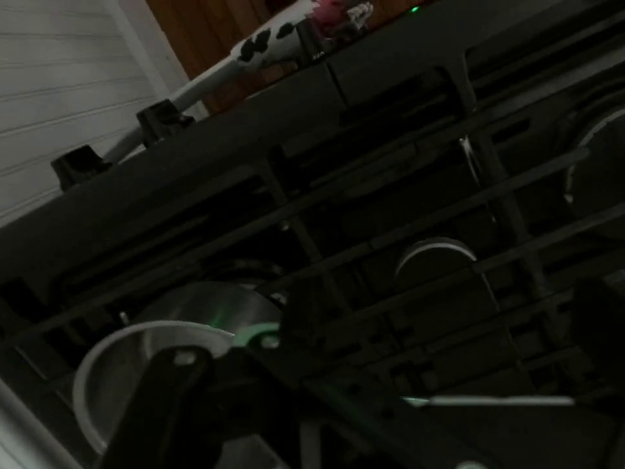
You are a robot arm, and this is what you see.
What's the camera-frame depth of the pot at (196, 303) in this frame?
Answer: about 0.352 metres
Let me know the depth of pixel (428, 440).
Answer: about 0.073 metres
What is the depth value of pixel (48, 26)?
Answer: about 0.869 metres
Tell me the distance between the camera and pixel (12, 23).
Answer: about 0.790 metres
